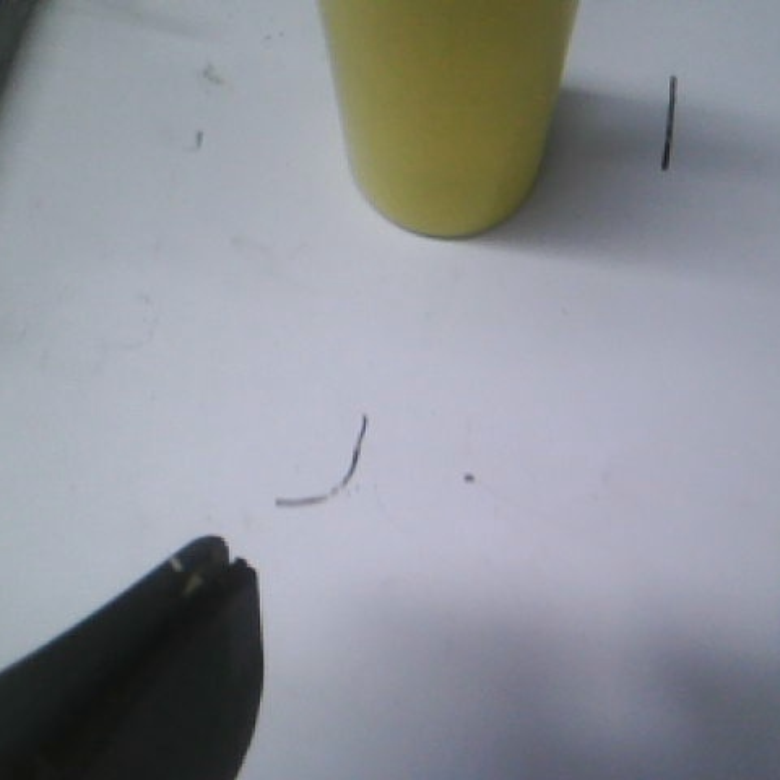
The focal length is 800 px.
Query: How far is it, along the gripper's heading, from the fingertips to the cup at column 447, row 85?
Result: 3.9 in
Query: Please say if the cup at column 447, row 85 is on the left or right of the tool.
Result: left
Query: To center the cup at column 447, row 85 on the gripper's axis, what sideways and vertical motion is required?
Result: left 0.6 in and up 2.7 in
